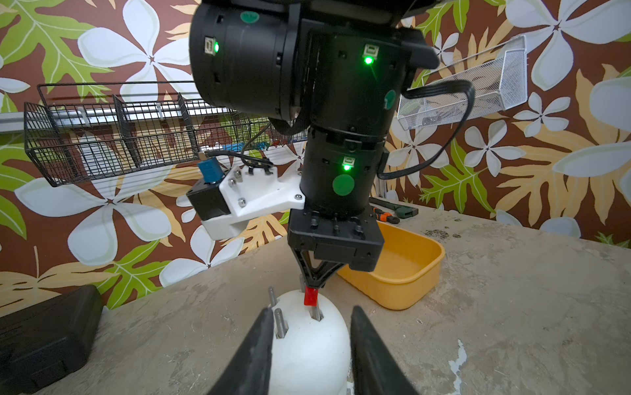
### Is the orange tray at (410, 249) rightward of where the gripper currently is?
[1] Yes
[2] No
1

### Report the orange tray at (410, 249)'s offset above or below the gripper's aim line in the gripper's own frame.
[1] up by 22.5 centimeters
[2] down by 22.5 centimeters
2

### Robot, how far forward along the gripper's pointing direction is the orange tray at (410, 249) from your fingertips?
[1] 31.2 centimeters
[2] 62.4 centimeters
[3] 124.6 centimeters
1

